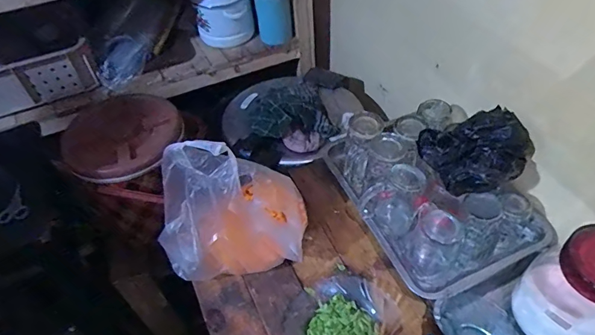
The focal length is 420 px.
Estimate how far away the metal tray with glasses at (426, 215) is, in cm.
77.6
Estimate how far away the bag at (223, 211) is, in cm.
68.1
